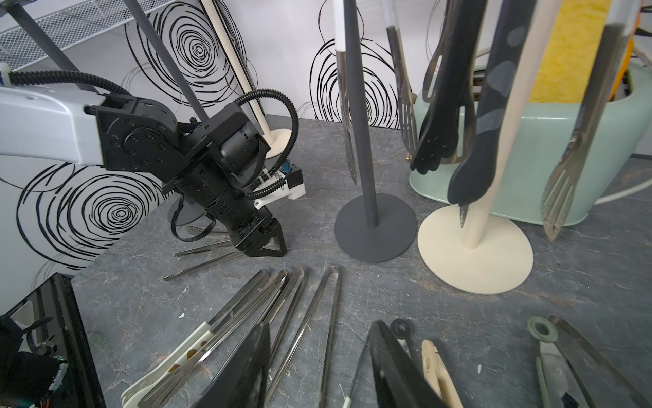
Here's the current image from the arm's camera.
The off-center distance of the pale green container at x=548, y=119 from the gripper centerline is 0.24 metres right.
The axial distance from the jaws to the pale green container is 0.19 metres.
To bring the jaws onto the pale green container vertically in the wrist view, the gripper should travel 0.05 metres up.
